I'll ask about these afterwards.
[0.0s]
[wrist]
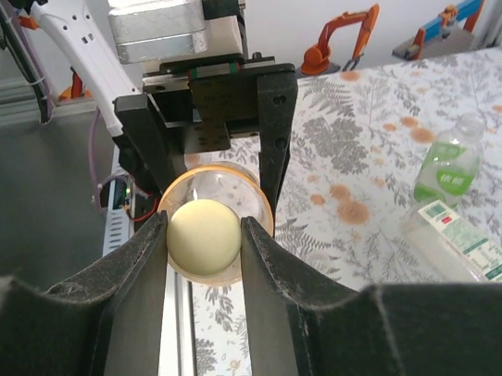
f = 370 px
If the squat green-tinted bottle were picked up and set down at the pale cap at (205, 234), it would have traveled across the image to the left.
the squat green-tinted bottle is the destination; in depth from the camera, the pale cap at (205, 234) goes farther
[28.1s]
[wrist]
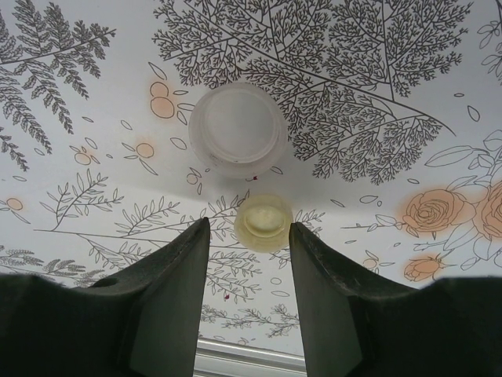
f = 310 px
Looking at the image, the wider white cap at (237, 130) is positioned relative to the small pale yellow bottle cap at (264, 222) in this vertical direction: up.
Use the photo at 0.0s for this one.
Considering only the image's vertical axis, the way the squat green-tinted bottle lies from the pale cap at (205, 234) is up.
